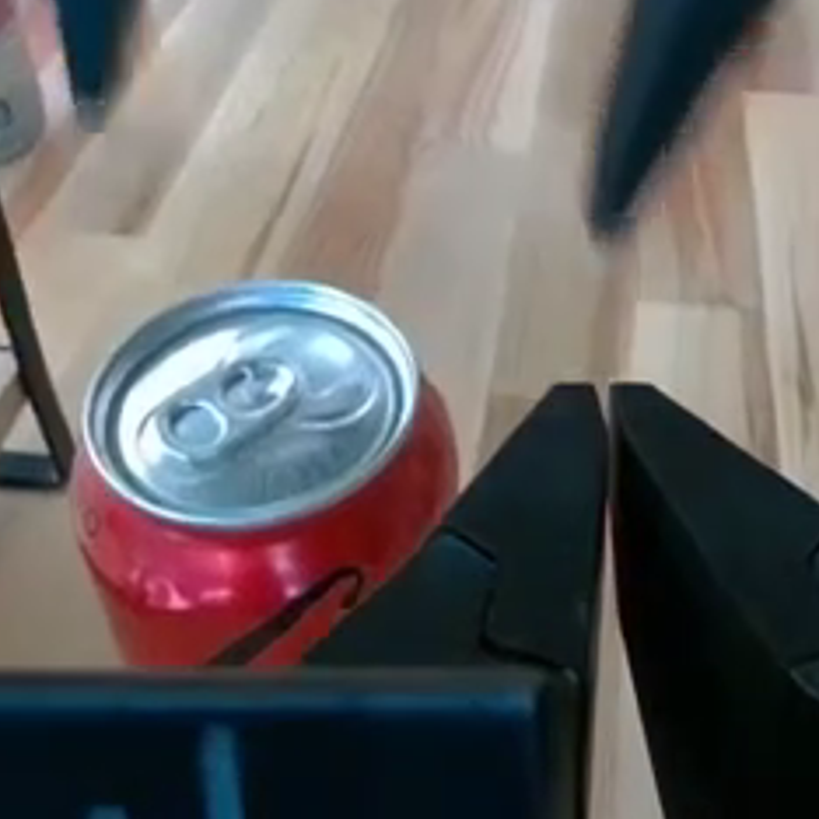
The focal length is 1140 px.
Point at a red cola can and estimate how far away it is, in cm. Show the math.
Location: (267, 474)
Edges: (83, 540), (444, 407)
Span in the image = √((444 - 83)² + (540 - 407)²) = 385 px
Real span ≈ 6.0 cm
Depth = focal length · real span / span in the image = 1140 · 6.0 / 385 = 17.8 cm
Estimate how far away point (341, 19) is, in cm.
54.5
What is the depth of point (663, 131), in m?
0.149
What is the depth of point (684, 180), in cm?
44.4
